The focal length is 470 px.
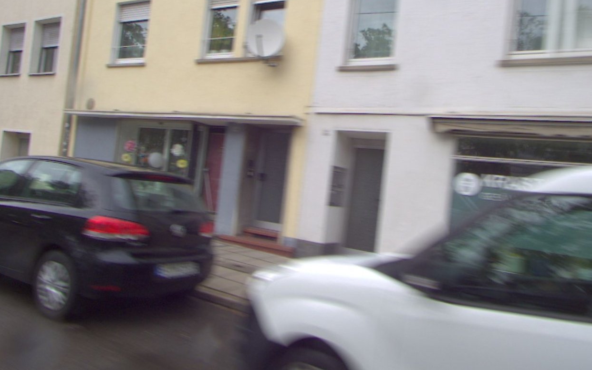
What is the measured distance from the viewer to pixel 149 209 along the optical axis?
5.18 metres

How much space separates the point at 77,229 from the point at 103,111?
7.47 meters

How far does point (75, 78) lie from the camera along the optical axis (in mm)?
12284

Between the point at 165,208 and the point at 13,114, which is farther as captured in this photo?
the point at 13,114

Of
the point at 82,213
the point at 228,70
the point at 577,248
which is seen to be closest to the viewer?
the point at 577,248

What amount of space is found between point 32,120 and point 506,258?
45.5ft

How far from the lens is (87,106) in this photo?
12.2 metres

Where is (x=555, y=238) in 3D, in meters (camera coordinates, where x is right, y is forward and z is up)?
(1.15, 2.06, -0.23)

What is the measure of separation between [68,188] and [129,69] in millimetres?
7161

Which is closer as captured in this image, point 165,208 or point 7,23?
point 165,208

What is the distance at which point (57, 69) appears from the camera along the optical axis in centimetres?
1268

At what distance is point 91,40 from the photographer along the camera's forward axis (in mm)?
12279

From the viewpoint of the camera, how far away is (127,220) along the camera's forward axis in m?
4.39

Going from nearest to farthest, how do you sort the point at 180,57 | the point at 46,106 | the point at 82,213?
the point at 82,213 < the point at 180,57 < the point at 46,106

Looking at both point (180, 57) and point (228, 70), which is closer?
point (228, 70)

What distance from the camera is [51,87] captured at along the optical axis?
12803mm

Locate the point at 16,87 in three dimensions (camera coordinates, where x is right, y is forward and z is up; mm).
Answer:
(-8033, 13728, 2695)

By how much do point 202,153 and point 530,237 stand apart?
29.5 feet

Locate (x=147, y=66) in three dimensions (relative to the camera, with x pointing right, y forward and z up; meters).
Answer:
(-3.49, 11.10, 2.67)

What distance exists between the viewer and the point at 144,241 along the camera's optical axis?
14.6 feet

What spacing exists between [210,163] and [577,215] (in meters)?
9.04

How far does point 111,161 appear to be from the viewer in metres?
11.5

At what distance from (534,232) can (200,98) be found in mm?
8828
